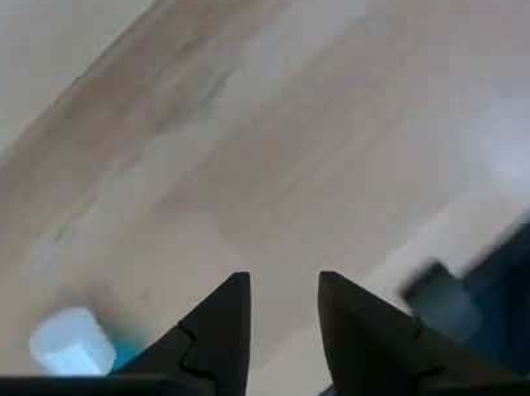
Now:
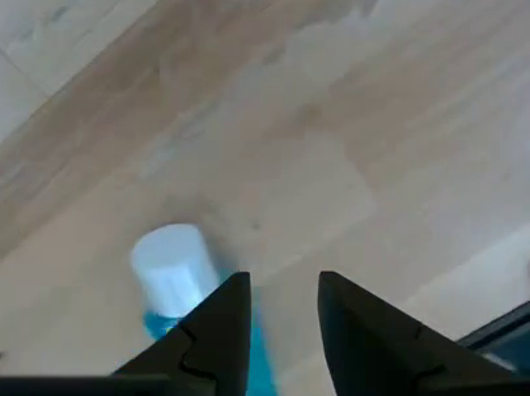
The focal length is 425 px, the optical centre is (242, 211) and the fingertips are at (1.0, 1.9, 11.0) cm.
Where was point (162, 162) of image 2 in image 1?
[51, 257]
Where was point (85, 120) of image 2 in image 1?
out of view
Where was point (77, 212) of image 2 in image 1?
out of view
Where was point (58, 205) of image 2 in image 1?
out of view
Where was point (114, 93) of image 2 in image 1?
out of view
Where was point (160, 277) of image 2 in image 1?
[60, 359]
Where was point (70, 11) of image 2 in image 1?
out of view
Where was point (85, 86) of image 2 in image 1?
out of view
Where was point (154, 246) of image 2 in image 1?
[51, 331]
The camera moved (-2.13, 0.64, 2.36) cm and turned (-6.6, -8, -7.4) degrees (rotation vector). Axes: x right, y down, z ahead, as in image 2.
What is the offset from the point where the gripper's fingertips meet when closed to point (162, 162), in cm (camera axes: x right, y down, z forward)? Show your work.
Same point in image 1: (51, 257)
Lens distortion: small
With the camera's turn undone = (51, 257) rotated by (6.6, 8, 7.4) degrees = (118, 187)
Parallax in x = 118 - 162 = -44 px
Pixels from centre = 118 - 242 = -124 px
Depth = (focal length · move right - pixels from centre · move ahead) / parallax = (425 · (-2.13) - (-124) · 2.36) / (-44) = (-905.25 - (-292.64)) / (-44) = -612.61 / (-44) = 13.9 cm
Right of the camera = (x - centre x) · depth / focal length = (162 - 242) · 13.9 / 425 = -2.6 cm
Down from the camera = (y - centre y) · depth / focal length = (162 - 211) · 13.9 / 425 = -1.6 cm
Offset = (right, down, depth) - fingertips = (-2.6, -1.6, 13.9) - (1.0, 1.9, 11.0) = (-3.6, -3.5, 2.9) cm
Is that point where the fingertips would close? no
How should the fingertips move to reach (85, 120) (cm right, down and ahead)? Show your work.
Same point in image 1: out of view, so can't triangulate
Depth ≈ 12.2 cm
Right of the camera = (x - centre x) · depth / focal length = (85 - 242) · 12.2 / 425 = -4.5 cm
Down from the camera = (y - centre y) · depth / focal length = (120 - 211) · 12.2 / 425 = -2.6 cm
Offset = (right, down, depth) - fingertips = (-4.5, -2.6, 12.2) - (1.0, 1.9, 11.0) = (-5.5, -4.5, 1.2) cm
Is that point where the fingertips would close? no
